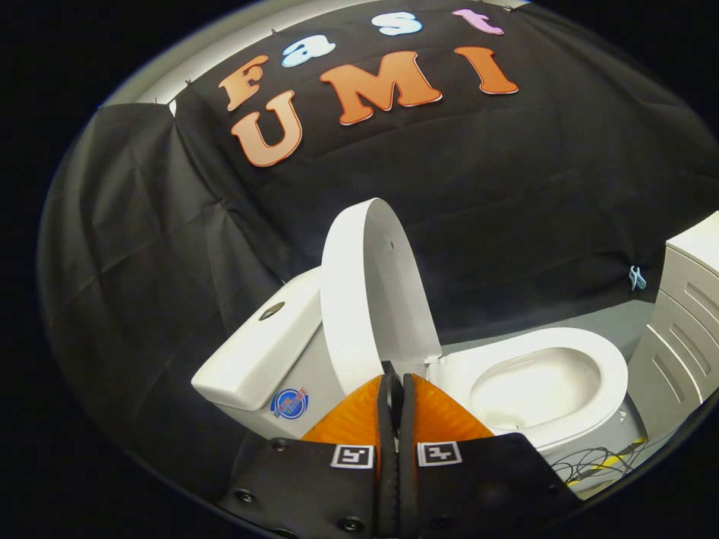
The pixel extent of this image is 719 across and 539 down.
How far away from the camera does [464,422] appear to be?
0.253ft

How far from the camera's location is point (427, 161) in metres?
0.818

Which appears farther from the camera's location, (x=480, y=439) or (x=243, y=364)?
(x=243, y=364)

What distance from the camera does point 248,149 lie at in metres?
0.941

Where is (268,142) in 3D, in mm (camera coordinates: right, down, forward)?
(-421, -633, 906)

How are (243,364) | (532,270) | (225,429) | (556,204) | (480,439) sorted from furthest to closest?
(532,270) → (556,204) → (225,429) → (243,364) → (480,439)

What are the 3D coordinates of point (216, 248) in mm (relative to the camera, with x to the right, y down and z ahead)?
(-625, -107, 954)

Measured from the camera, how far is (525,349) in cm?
43.6

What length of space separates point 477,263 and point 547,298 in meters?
0.461

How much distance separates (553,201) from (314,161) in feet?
3.254

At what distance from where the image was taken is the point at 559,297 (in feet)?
3.101

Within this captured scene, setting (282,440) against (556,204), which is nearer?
(282,440)

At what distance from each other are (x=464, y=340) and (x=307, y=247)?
3.276ft

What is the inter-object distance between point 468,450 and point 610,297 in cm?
155.3

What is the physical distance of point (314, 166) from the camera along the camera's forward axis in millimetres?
926

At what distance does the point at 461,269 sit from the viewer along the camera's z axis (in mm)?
1012

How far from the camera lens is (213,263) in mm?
927

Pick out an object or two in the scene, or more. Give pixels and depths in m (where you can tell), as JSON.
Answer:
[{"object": "small blue clip", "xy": [637, 278]}, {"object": "seat", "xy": [549, 359], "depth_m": 0.399}, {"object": "exposed bowl", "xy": [534, 386], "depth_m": 0.402}, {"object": "cistern", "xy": [260, 351], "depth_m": 0.237}, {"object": "white cabinet", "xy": [697, 313]}]
